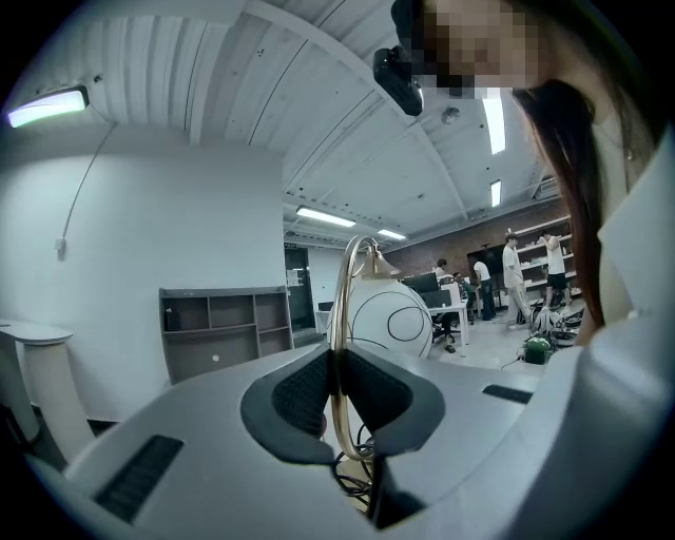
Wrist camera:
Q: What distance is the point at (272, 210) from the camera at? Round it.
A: 1.4 m from the camera.
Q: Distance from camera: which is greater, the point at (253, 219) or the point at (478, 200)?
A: The point at (478, 200) is more distant.
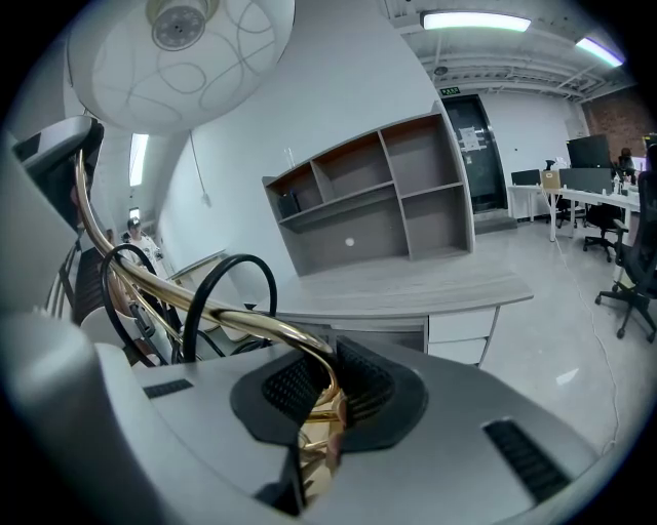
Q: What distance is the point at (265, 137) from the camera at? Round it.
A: 0.8 m from the camera.
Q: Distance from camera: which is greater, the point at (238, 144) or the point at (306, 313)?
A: The point at (238, 144) is more distant.
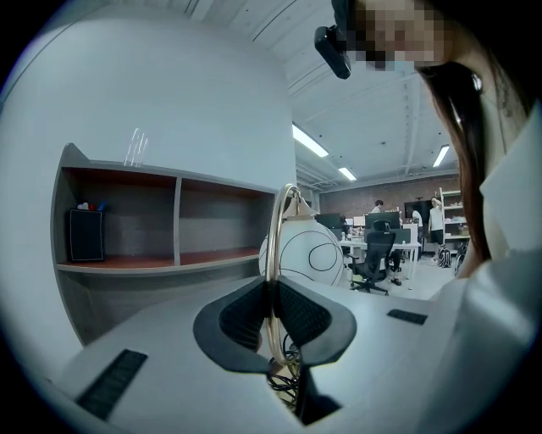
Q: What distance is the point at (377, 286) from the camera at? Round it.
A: 1.5 m from the camera.
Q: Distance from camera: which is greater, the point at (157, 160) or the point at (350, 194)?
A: The point at (350, 194) is more distant.
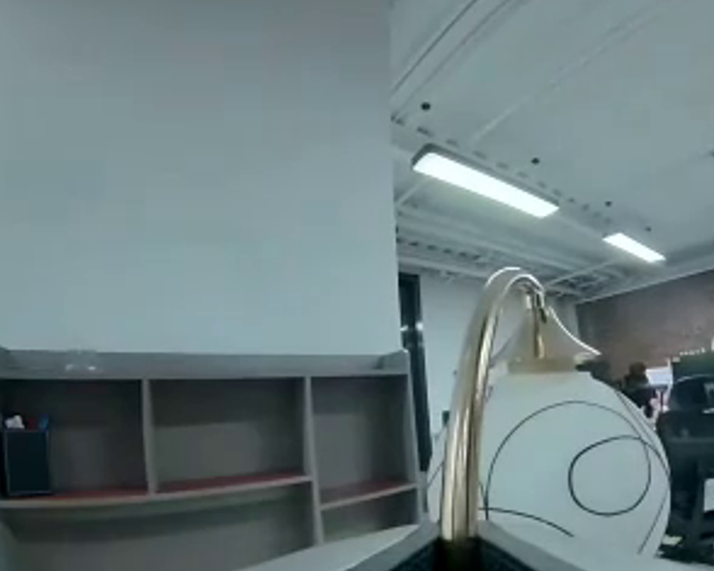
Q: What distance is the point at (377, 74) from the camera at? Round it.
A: 1.3 m from the camera.
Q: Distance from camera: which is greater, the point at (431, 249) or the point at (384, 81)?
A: The point at (431, 249) is more distant.
